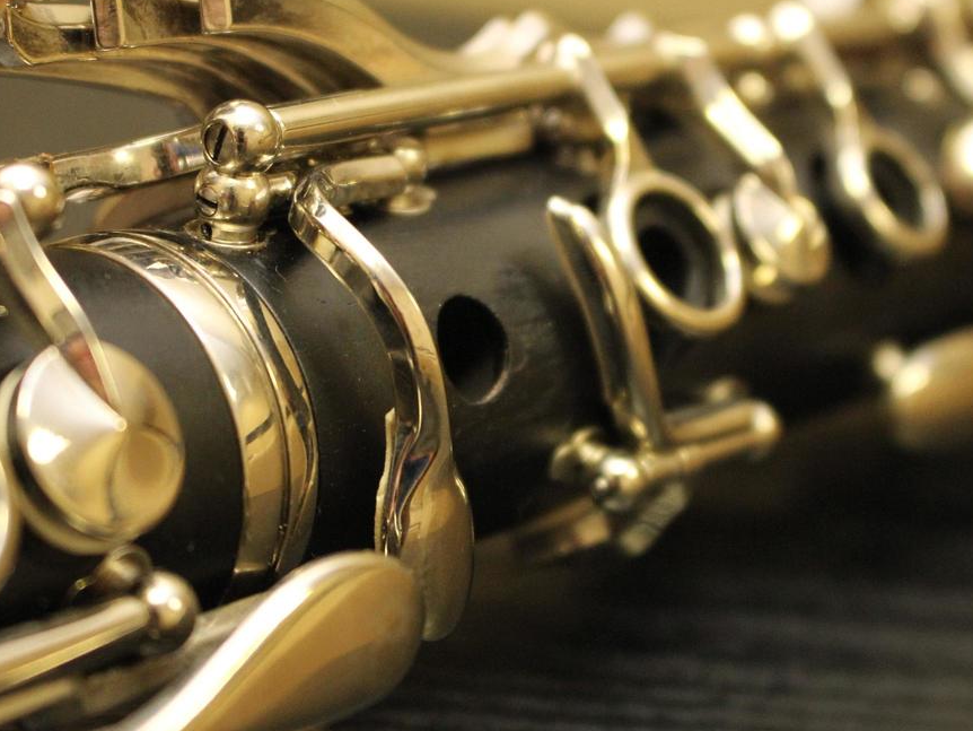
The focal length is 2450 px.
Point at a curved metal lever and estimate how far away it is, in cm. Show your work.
Pixel: (413, 415)
Edges: (324, 168), (453, 627)
Span in pixels = √((453 - 324)² + (627 - 168)²) = 477 px
Physical span ≈ 3.1 cm
Depth = focal length · physical span / span in pixels = 2450 · 3.1 / 477 = 15.9 cm
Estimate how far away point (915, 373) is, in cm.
21.4
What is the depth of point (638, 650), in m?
0.196
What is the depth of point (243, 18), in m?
0.162
